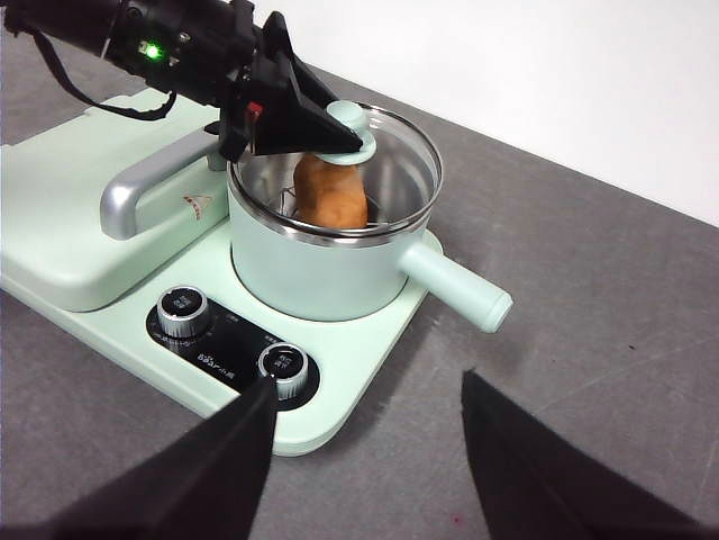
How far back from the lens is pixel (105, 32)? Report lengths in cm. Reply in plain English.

Seen from the camera, pixel (105, 32) lies at a depth of 27.1 cm.

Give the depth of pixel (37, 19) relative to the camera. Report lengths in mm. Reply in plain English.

Pixel (37, 19) lies at roughly 263 mm from the camera.

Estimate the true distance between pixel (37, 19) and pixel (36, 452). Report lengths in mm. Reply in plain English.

The direct distance between pixel (37, 19) and pixel (36, 452) works out to 269 mm.

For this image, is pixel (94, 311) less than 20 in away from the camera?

Yes

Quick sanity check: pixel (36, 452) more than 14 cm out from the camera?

Yes

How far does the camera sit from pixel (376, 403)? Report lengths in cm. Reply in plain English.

The distance from the camera to pixel (376, 403) is 40.9 cm.

